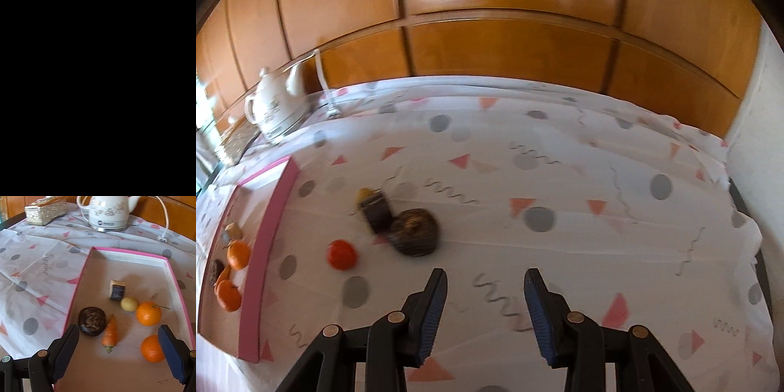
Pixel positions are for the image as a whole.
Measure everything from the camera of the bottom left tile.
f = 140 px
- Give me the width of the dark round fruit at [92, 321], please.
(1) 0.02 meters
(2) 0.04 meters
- 2
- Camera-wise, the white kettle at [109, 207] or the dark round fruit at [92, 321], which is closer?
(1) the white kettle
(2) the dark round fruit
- 2
